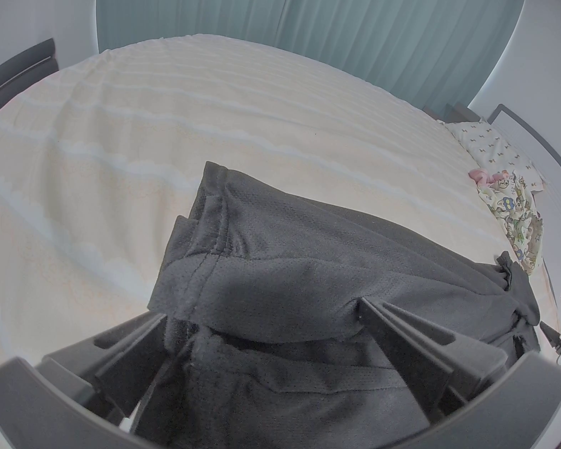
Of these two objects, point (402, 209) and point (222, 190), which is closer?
point (222, 190)

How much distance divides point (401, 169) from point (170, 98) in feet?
1.088

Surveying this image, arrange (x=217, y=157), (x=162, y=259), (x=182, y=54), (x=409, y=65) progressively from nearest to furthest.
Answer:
(x=162, y=259), (x=217, y=157), (x=182, y=54), (x=409, y=65)

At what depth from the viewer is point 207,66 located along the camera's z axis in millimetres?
290

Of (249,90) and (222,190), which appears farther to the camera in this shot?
(249,90)

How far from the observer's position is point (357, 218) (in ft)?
0.458

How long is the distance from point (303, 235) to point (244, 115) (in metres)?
0.167

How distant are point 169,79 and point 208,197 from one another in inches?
10.60

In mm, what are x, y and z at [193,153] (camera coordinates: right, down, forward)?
(-73, -59, 139)

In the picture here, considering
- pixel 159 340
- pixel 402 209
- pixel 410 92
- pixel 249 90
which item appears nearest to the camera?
pixel 159 340

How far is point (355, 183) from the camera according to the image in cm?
17.9

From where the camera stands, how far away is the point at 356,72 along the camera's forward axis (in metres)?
1.030

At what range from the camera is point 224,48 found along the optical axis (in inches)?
17.89

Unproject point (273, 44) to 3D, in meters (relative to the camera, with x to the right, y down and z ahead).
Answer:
(-0.036, -1.219, 0.927)

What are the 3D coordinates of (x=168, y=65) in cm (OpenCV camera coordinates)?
(-22.5, -32.0, 25.8)

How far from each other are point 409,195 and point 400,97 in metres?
1.541

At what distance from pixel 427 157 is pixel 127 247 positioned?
0.501 m

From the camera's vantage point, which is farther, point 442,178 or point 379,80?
point 379,80

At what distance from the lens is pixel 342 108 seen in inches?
12.63

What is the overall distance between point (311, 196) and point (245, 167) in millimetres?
60

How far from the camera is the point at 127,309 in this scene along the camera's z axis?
7.1cm

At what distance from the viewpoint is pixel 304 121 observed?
0.751 feet

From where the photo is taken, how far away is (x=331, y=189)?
0.163 metres
